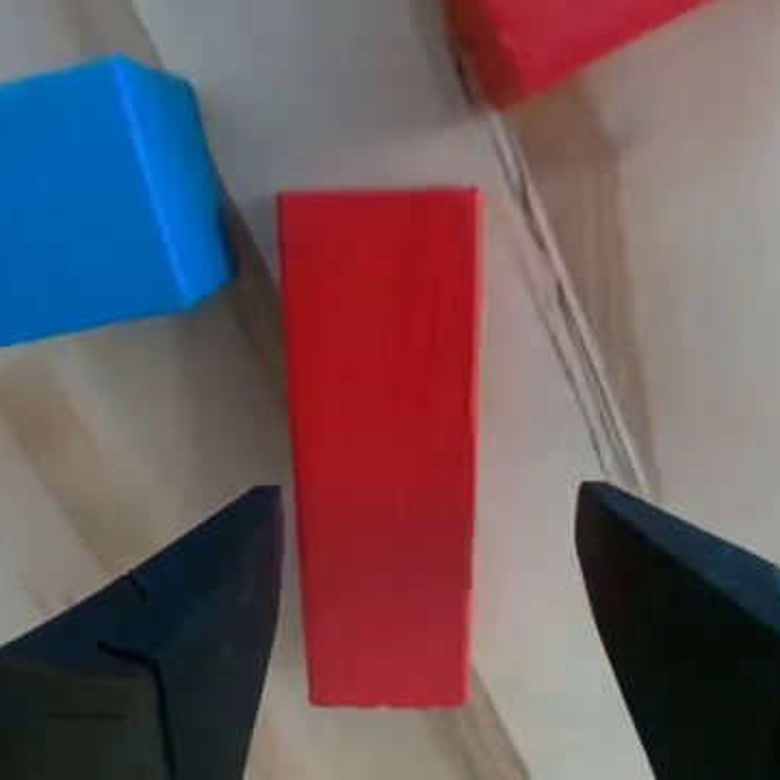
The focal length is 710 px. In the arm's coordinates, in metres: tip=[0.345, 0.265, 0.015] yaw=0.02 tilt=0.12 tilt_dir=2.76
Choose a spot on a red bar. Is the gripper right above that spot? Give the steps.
Red bar: pixel (380, 434)
Spot straight below the gripper: (438, 504)
Offset right in the image ≈ -0.009 m
Offset up in the image ≈ 0.011 m
Image right, in the arm's axes = (cos(yaw), sin(yaw)) = (cos(0.02), sin(0.02)) = (1.000, 0.020)
Image up, in the arm's axes = (-sin(yaw), cos(yaw)) = (-0.020, 1.000)
Move = offset right × image right + offset up × image up = -0.009 × (1.000, 0.020) + 0.011 × (-0.020, 1.000) = (-0.009, 0.011) m
Goal = tip + move = (0.345, 0.265) + (-0.009, 0.011) = (0.336, 0.276) m
Distance to move = √((-0.009)² + 0.011²) = 0.014 m
Lined up (within 0.02 m)? 0.014 < 0.02, so yes
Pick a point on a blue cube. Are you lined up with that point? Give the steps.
Blue cube: pixel (63, 196)
Spot straight below the gripper: (438, 504)
Offset right in the image ≈ -0.046 m
Offset up in the image ≈ 0.048 m
Image right, in the arm's axes = (cos(yaw), sin(yaw)) = (cos(0.02), sin(0.02)) = (1.000, 0.020)
Image up, in the arm's axes = (-sin(yaw), cos(yaw)) = (-0.020, 1.000)
Move = offset right × image right + offset up × image up = -0.046 × (1.000, 0.020) + 0.048 × (-0.020, 1.000) = (-0.047, 0.047) m
Goal = tip + move = (0.345, 0.265) + (-0.047, 0.047) = (0.298, 0.312) m
Distance to move = √((-0.047)² + 0.047²) = 0.066 m
Lined up (within 0.02 m)? 0.066 ≥ 0.02, so no
